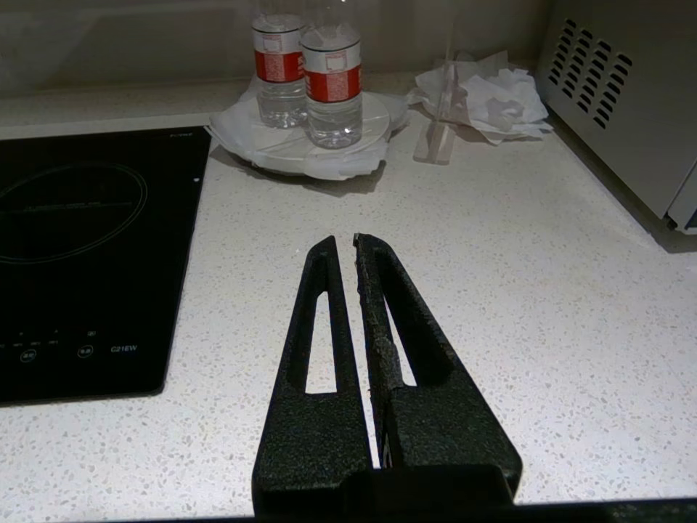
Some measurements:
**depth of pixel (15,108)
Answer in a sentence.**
Along the camera's viewing axis, pixel (15,108) is 63.6 cm out.

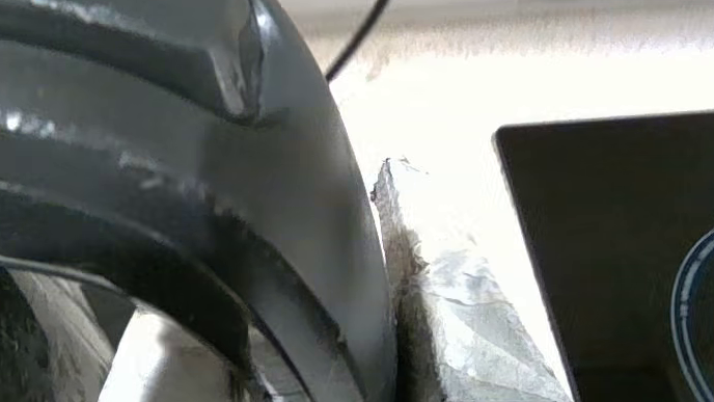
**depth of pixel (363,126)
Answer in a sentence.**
Along the camera's viewing axis, pixel (363,126) is 47.2 cm out.

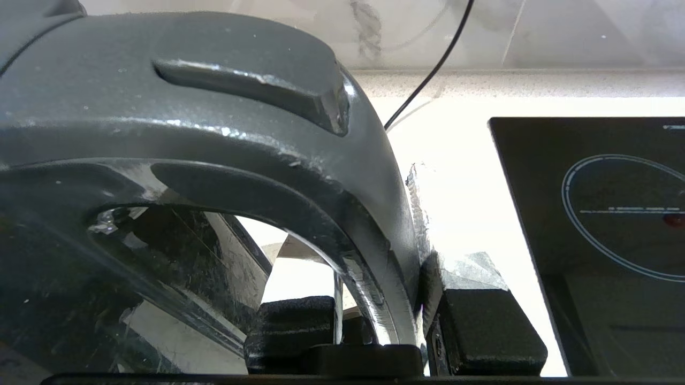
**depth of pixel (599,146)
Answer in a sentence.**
Along the camera's viewing axis, pixel (599,146) is 47.8 cm out.

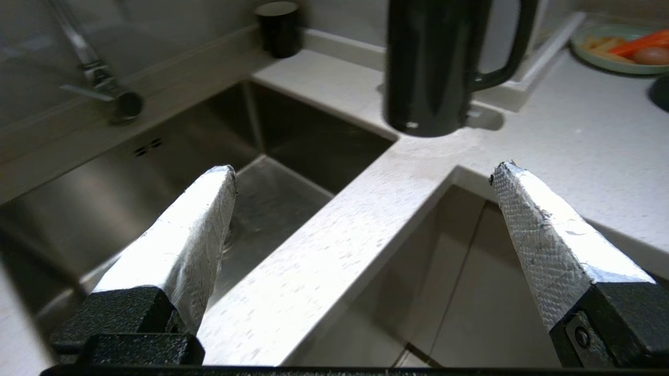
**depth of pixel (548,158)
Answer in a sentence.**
Along the camera's viewing axis, pixel (548,158) is 46.5 cm out.

